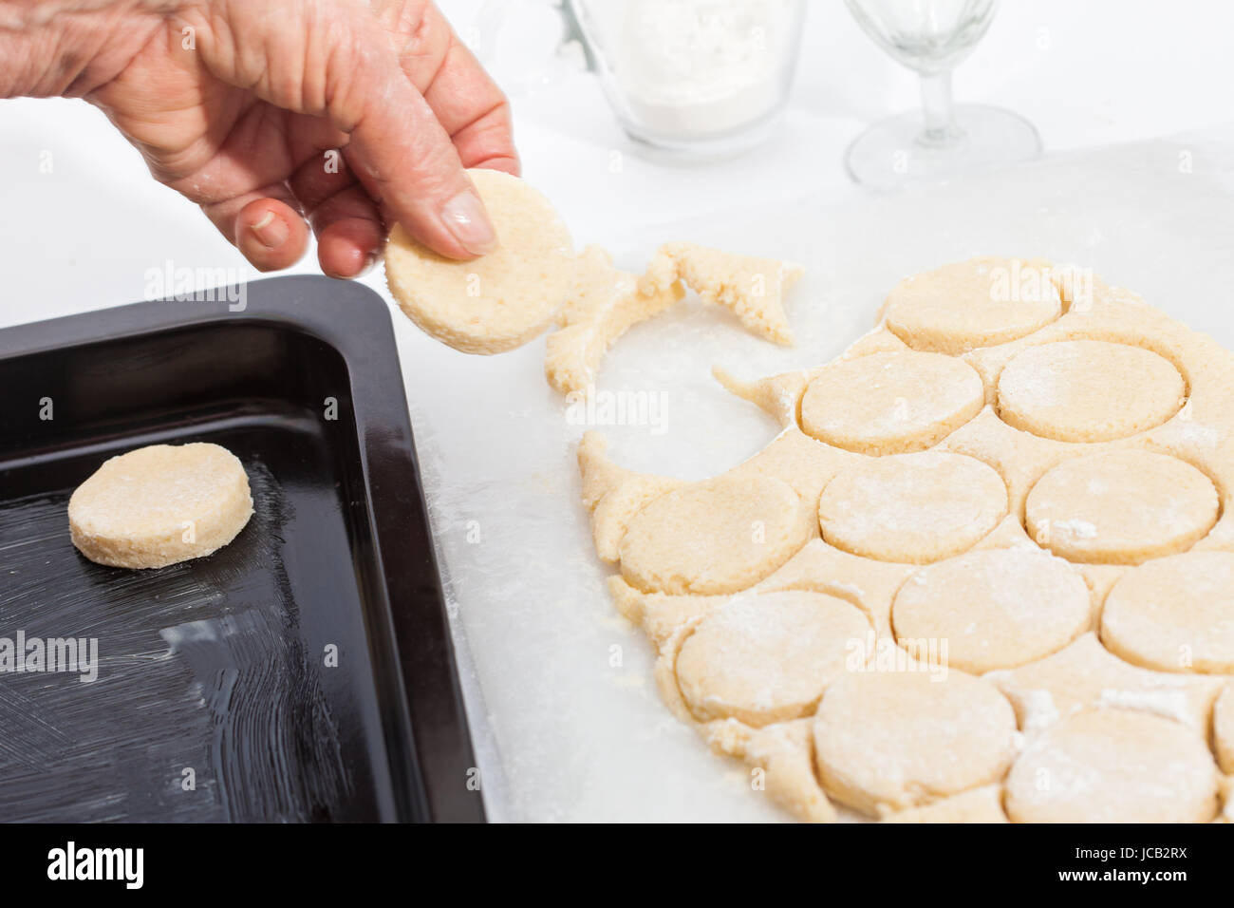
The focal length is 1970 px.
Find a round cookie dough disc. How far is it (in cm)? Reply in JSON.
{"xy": [1114, 771], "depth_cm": 47.5}
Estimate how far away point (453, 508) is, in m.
0.59
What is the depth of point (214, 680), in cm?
55.5
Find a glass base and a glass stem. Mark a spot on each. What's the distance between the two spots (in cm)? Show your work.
Glass base: pixel (936, 159), depth: about 73.0 cm
Glass stem: pixel (938, 110), depth: about 73.5 cm
Gap across the image: about 1.9 cm
Depth gap = 73.5 - 73.0 = 0.5 cm
Distance = sqrt(gap across the image^2 + depth gap^2) = sqrt(1.9^2 + 0.5^2) = 2.0 cm
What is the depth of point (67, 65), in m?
0.57
